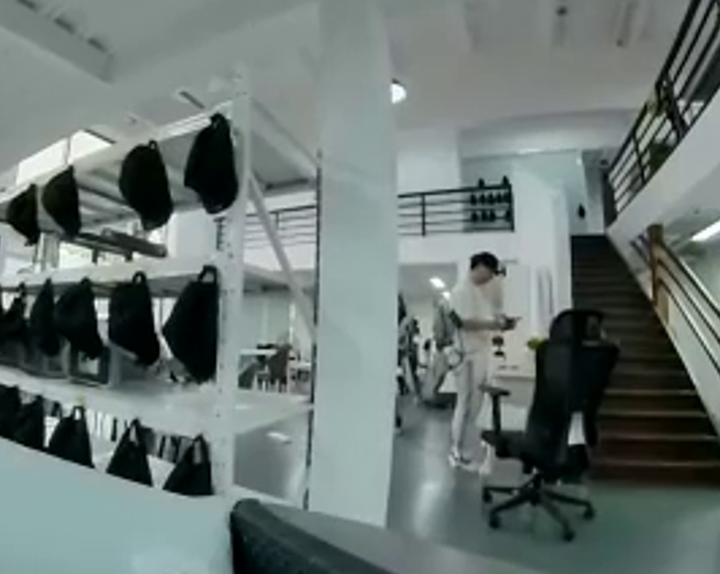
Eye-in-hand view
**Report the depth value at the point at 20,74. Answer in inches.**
around 71.8 inches

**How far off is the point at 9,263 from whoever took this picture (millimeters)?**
around 4016 millimeters

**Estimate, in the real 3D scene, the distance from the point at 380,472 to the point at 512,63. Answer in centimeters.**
around 646.6 centimeters

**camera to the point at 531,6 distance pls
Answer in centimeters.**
around 497.9 centimeters

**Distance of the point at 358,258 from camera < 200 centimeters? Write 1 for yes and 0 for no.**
1

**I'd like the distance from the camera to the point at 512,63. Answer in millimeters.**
around 5897 millimeters

